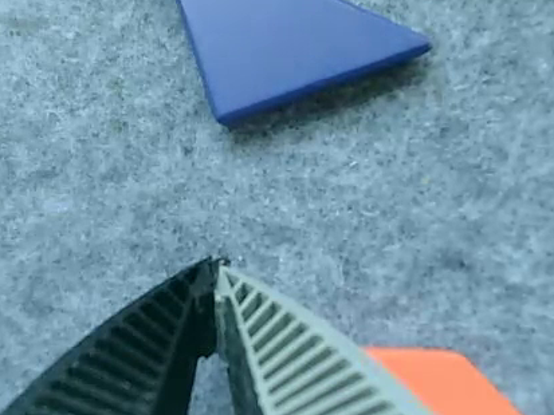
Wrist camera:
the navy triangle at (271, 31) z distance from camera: 123 millimeters.
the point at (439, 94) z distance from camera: 130 millimeters.
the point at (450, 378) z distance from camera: 119 millimeters.
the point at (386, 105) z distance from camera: 130 millimeters.
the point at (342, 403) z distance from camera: 85 millimeters.
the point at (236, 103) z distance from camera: 124 millimeters.
